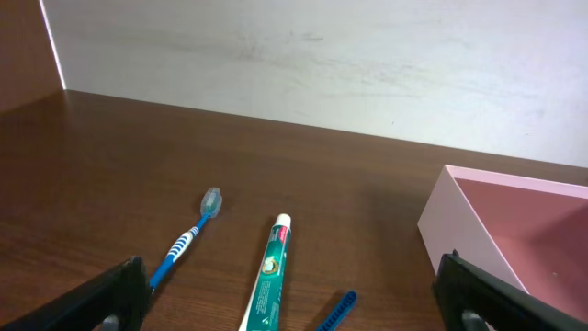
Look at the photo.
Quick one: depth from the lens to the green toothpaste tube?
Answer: Around 0.245m.
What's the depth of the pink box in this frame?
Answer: About 0.376m from the camera.
